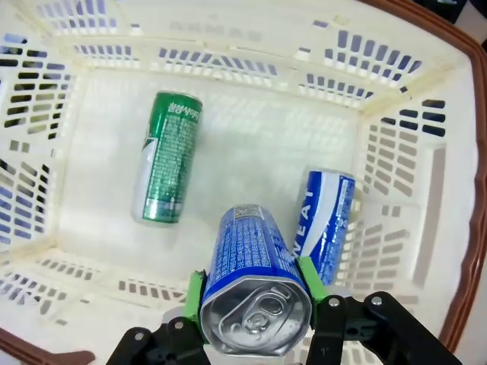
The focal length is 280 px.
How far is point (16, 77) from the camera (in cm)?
18.0
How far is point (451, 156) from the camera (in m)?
0.161
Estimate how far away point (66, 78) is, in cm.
26.3
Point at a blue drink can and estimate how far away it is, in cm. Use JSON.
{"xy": [254, 278], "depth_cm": 10.0}
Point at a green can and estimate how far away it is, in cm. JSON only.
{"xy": [167, 166], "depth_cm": 25.8}
